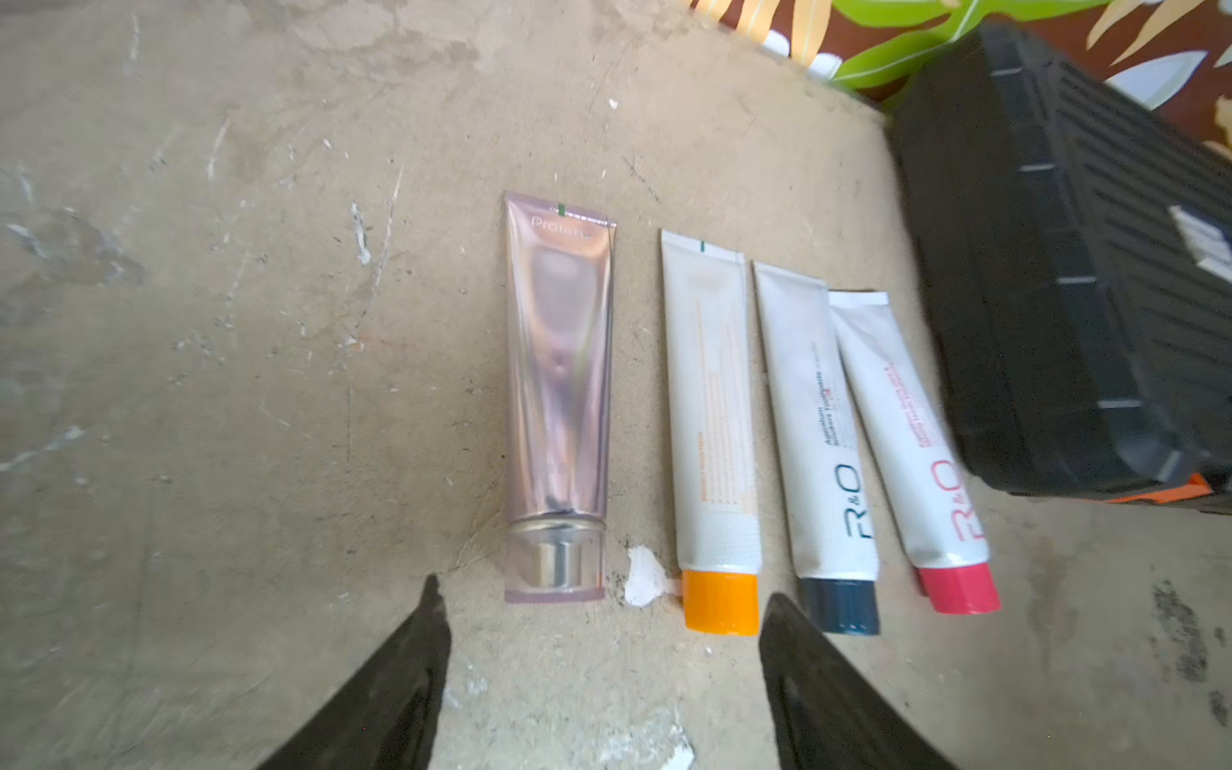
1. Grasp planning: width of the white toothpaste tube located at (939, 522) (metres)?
0.036 metres
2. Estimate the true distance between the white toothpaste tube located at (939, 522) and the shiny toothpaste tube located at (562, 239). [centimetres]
21.5 centimetres
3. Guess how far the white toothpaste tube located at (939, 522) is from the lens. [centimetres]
20.3 centimetres
